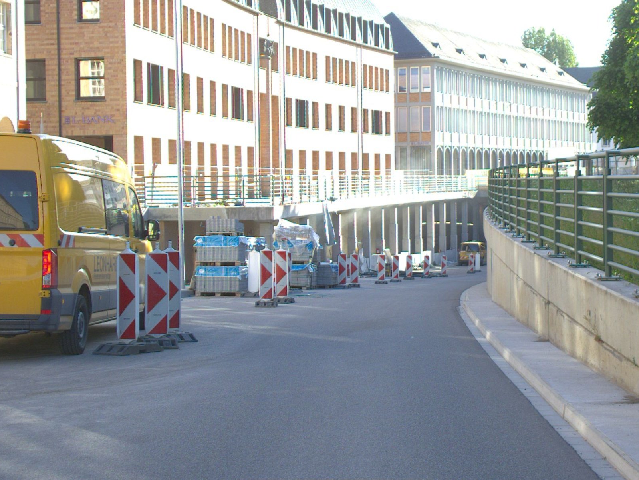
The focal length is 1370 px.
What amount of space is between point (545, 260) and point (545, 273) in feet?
0.58

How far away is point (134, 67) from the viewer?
66456 mm

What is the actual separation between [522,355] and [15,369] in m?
5.45

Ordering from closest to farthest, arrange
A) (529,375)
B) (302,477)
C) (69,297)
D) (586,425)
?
(302,477), (586,425), (529,375), (69,297)

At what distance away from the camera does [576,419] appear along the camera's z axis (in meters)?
10.4

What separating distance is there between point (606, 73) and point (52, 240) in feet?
135

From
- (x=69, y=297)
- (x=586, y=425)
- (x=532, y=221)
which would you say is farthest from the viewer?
(x=532, y=221)

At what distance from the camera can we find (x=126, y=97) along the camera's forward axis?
219ft

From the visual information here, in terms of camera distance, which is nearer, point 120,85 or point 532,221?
point 532,221

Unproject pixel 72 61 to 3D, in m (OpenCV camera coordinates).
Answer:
(-12.06, -8.66, 66.93)

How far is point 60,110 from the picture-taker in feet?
221

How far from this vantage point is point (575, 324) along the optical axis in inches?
599

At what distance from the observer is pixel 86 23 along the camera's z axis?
2628 inches

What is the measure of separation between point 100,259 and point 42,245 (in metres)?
1.46

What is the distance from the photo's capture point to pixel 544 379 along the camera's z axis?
12.8m

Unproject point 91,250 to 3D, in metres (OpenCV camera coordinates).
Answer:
(-2.58, 0.12, 15.46)

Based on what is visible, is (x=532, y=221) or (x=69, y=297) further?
(x=532, y=221)

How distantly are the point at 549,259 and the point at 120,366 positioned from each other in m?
6.13

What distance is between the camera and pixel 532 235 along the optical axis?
904 inches

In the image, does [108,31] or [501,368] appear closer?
[501,368]

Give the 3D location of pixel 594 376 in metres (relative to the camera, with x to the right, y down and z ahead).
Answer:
(2.52, 1.24, 12.52)

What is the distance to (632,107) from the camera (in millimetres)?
53414

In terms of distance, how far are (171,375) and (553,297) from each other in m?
5.64
